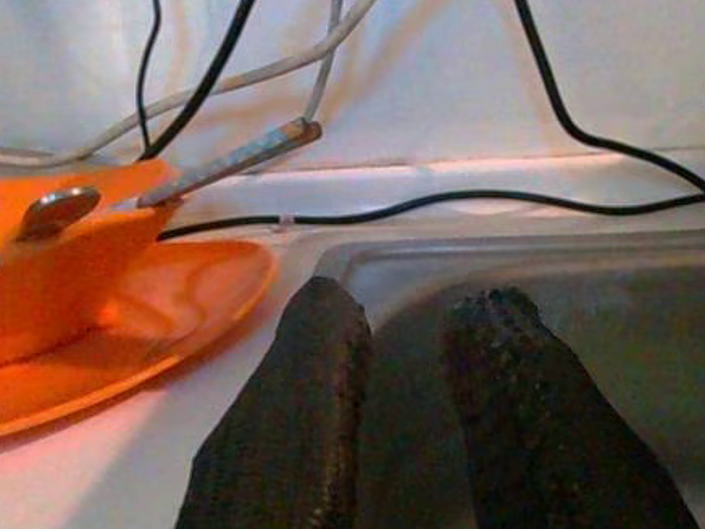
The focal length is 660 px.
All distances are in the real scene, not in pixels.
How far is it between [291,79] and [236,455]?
38.0 centimetres

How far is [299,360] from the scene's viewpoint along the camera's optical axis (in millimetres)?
77

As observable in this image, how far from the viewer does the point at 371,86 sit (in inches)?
16.42

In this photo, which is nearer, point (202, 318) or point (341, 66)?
point (202, 318)

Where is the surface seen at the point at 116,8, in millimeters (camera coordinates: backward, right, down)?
(-418, -153, -166)

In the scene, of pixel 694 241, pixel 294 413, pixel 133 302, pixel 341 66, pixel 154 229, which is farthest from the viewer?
pixel 341 66

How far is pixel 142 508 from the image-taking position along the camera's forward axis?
0.580ft

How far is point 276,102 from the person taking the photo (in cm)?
42.5

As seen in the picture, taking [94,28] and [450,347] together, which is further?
[94,28]

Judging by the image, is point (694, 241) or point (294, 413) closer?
point (294, 413)

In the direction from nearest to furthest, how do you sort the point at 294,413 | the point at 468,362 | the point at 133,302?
the point at 294,413 < the point at 468,362 < the point at 133,302

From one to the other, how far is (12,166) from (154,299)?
8.67 inches

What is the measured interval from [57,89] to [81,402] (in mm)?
302

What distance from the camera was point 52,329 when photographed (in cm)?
26.0

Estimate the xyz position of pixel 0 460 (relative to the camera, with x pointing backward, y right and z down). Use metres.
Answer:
(-0.203, -0.111, 0.062)

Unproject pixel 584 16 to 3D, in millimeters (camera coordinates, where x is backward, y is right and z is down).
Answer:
(-388, 142, -151)

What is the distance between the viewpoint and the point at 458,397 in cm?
9.3

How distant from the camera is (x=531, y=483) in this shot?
0.068 m

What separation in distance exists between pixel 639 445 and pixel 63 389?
0.218 metres

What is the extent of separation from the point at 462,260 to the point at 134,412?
0.194 metres

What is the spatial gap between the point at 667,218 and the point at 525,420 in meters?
0.371

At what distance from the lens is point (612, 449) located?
2.55 inches

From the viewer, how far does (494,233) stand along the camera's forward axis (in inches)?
15.72
